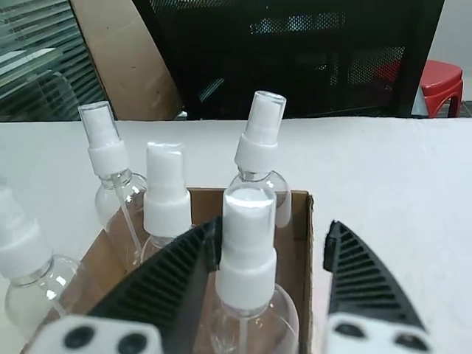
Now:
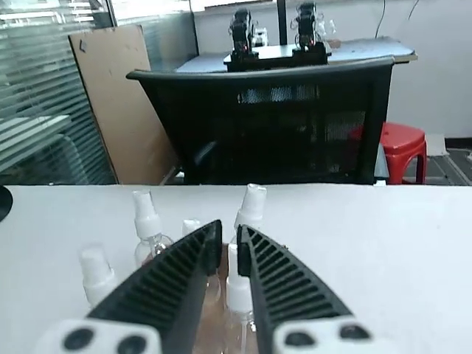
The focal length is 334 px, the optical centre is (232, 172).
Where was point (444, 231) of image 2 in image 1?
out of view
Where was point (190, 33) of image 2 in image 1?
out of view
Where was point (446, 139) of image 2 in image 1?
out of view
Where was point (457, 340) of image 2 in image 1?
out of view
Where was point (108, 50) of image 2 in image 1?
out of view
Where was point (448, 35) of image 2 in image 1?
out of view
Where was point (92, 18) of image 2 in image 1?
out of view
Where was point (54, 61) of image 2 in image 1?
out of view
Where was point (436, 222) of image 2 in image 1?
out of view
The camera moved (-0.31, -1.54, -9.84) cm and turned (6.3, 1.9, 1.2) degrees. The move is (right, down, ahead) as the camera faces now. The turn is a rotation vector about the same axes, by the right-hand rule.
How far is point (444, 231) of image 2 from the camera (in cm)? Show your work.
In image 1: out of view, so can't triangulate
Depth ~ 44.5 cm
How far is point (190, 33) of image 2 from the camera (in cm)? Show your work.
In image 1: out of view, so can't triangulate
Depth ~ 193.5 cm
